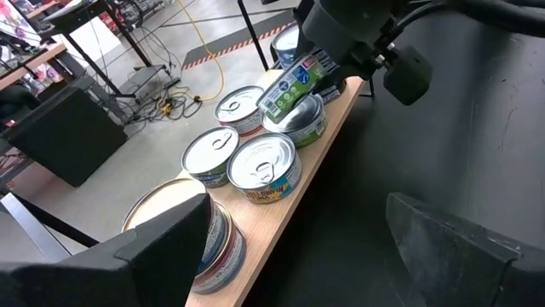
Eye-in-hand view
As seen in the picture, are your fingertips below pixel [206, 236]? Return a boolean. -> False.
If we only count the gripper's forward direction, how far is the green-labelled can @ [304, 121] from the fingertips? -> 239 millimeters forward.
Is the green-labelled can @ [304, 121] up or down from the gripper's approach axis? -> Down.
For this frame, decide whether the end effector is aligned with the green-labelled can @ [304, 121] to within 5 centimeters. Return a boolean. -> True
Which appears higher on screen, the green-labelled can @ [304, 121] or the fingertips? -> The green-labelled can @ [304, 121].
